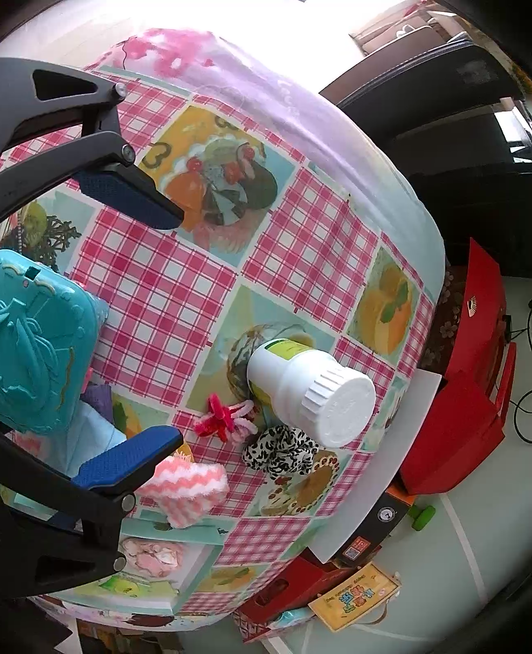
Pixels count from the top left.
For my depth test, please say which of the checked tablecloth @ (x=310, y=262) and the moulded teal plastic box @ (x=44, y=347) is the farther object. The checked tablecloth
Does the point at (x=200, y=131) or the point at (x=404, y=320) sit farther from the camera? The point at (x=404, y=320)
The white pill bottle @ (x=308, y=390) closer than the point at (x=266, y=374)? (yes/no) Yes
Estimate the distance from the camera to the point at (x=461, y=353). 32.3 cm
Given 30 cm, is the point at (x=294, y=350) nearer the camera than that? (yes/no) Yes
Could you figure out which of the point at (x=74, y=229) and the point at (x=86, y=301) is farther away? The point at (x=74, y=229)
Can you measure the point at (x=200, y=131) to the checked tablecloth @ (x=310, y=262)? 15.4 cm
